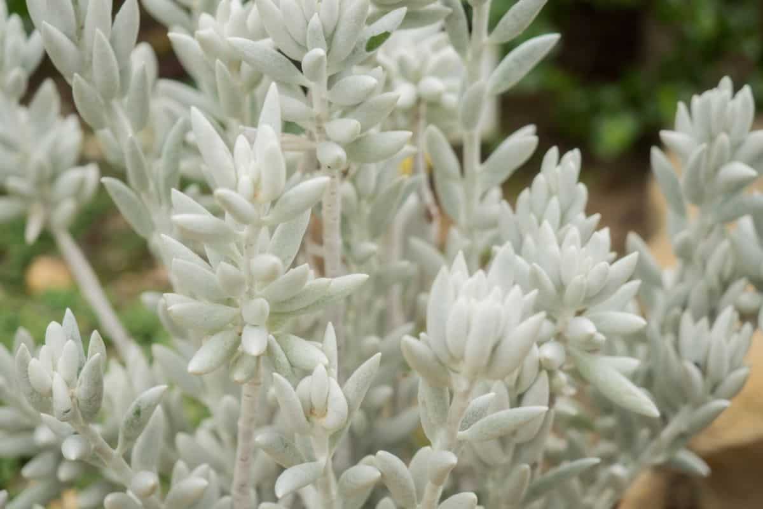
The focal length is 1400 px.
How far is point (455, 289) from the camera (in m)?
0.47
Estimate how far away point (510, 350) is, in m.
0.46
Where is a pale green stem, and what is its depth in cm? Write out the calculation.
Pixel: (329, 209)
Edge pixels: (324, 76), (340, 355)
Apparent span = √((340 − 324)² + (355 − 76)²) = 279 px
Actual span ≈ 10.2 cm
Depth = focal length × actual span / apparent span = 1400 × 10.2 / 279 = 51.2 cm
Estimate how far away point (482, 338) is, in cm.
46.1
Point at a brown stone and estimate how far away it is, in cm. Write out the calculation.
Pixel: (47, 275)
Edge pixels: (24, 278), (71, 274)
Apparent span = √((71 − 24)² + (278 − 274)²) = 47 px
Actual span ≈ 2.8 cm
Depth = focal length × actual span / apparent span = 1400 × 2.8 / 47 = 83.4 cm
